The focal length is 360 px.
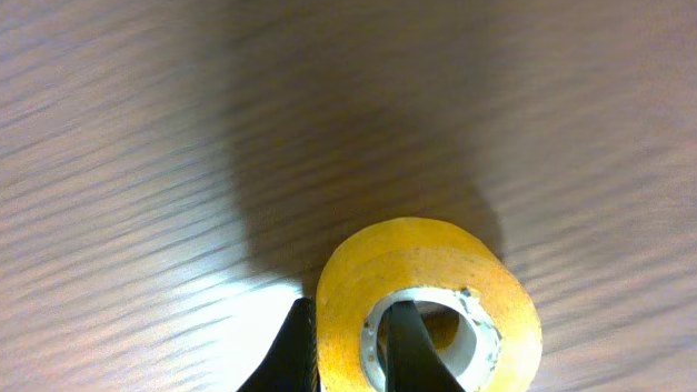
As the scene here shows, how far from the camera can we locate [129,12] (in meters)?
0.079

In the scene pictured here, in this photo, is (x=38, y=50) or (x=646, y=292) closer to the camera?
(x=38, y=50)

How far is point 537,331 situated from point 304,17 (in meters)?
0.090

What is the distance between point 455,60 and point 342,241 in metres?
0.053

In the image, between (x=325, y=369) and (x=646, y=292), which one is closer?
(x=325, y=369)

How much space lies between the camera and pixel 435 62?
0.083 metres

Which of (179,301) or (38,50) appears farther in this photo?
(179,301)

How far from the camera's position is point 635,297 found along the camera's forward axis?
0.340 ft

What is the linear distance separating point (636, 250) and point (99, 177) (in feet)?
0.472

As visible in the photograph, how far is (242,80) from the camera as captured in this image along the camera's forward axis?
0.274ft

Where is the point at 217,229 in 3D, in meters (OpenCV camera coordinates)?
(-0.035, 0.009, 0.095)

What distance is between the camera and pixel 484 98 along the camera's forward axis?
86mm

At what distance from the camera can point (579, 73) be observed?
0.084 metres

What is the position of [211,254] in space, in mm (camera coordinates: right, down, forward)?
(-37, 16, 98)

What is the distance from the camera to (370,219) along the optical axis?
9.5cm

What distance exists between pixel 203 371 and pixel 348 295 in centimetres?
6.1

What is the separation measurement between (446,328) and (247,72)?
0.084 metres

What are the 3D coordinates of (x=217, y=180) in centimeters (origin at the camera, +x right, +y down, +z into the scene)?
(-3.3, -0.4, 9.1)

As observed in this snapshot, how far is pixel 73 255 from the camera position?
0.097 metres

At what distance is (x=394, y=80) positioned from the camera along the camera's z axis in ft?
0.276

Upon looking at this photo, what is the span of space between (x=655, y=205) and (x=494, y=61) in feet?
0.194
